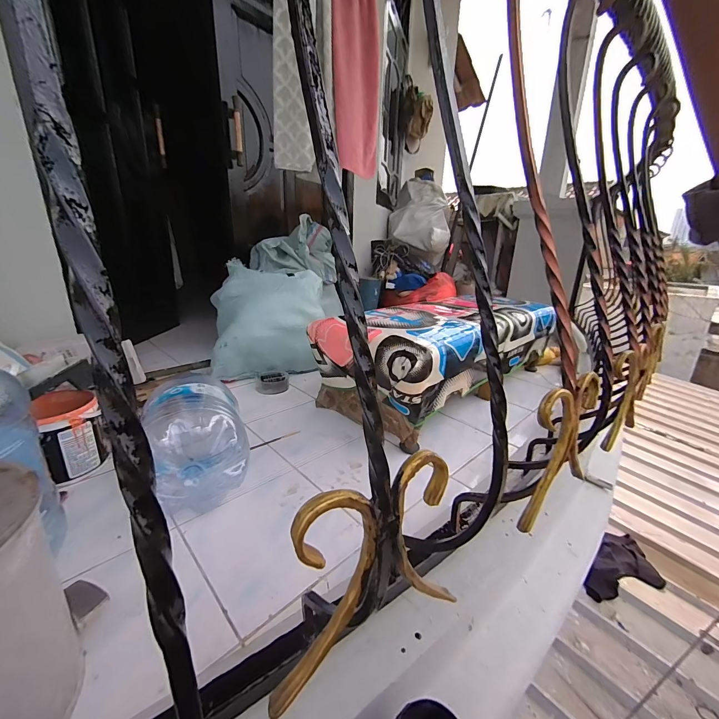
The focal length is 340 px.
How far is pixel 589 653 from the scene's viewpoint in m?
1.458

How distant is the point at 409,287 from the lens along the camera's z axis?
236.1 centimetres

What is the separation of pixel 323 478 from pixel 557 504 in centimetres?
57.9

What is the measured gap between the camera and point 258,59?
1.724m

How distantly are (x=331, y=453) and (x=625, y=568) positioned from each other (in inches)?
74.85

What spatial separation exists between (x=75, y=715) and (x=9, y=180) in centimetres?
152.2

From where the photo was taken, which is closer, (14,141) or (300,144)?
(300,144)

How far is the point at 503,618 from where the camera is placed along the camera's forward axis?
575mm

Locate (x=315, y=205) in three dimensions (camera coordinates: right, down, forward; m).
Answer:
(-0.283, -1.000, 2.187)

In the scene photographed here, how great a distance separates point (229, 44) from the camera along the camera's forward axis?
1.617 metres

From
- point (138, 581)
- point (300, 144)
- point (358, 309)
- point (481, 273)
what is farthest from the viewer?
point (300, 144)

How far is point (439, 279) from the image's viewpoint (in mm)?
2356

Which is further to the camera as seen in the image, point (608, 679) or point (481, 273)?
point (608, 679)

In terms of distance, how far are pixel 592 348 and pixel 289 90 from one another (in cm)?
168.1

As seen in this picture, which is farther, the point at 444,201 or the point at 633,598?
the point at 444,201

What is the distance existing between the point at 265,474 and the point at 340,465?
20.6 cm

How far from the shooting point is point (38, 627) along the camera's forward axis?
0.396 m

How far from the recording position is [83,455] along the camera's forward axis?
2.716 ft

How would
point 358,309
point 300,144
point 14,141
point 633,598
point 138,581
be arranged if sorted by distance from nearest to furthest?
point 358,309
point 138,581
point 300,144
point 14,141
point 633,598

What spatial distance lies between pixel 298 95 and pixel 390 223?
1.856 metres

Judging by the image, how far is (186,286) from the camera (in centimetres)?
213.4

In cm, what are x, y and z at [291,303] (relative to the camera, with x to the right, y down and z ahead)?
(-30.0, -25.1, 149.8)

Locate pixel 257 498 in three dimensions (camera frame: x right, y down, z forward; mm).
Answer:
(-245, 335, 811)
